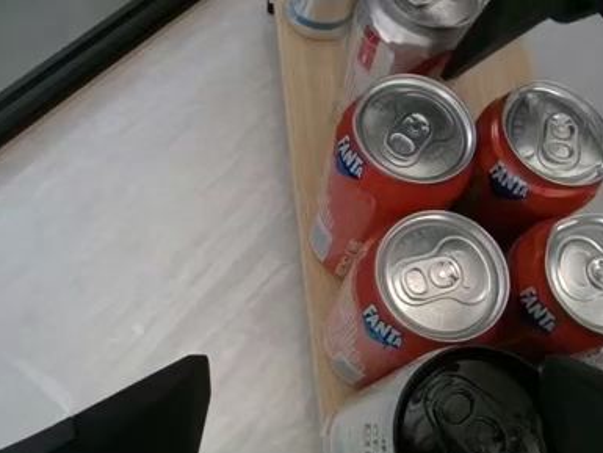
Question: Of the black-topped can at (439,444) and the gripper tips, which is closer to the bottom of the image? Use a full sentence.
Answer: The black-topped can at (439,444) is nearer the bottom of the image than the gripper tips.

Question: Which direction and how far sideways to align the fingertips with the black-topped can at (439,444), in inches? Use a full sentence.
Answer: The lateral move that lines the hand up with the black-topped can at (439,444) is 0.9 in right.

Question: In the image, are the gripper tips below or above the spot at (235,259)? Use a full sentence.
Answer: The gripper tips appear below the spot at (235,259) in the image.

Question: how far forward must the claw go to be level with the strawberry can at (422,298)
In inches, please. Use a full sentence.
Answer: Looking down the gripper's axis, the fingertips are behind the strawberry can at (422,298) by 3.3 in.

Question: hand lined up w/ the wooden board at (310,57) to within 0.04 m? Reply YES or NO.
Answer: NO

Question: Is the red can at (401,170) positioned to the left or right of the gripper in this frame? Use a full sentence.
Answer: Measured against the claw, the red can at (401,170) lies right.

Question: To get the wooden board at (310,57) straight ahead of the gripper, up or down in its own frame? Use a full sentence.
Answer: In the gripper's frame, pointing straight at the wooden board at (310,57) requires the gripper to move up.

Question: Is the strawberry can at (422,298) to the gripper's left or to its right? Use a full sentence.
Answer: To line up with the strawberry can at (422,298), the gripper must shift right.

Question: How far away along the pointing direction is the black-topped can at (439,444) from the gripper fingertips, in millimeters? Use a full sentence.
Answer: Depth-wise, along the approach, the black-topped can at (439,444) lies in front of the fingers by 25 mm.

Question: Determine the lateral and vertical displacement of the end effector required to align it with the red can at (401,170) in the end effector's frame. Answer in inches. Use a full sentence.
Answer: To line the gripper up with the red can at (401,170) in its own frame, it should move 0.9 in right and 1.1 in up.

